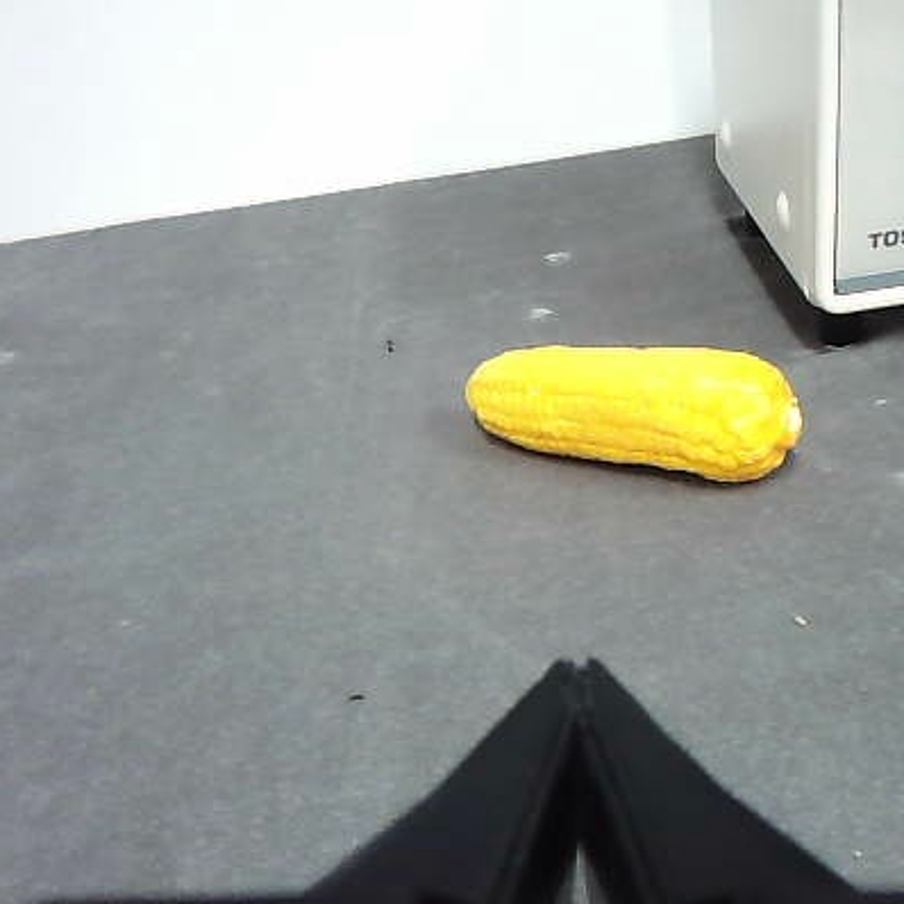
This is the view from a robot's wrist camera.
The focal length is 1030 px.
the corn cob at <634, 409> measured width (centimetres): 4.2
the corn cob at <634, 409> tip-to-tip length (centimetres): 13.1
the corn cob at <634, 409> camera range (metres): 0.359
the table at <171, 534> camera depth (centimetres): 38.3
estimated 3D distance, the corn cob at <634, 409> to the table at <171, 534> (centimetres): 17.8
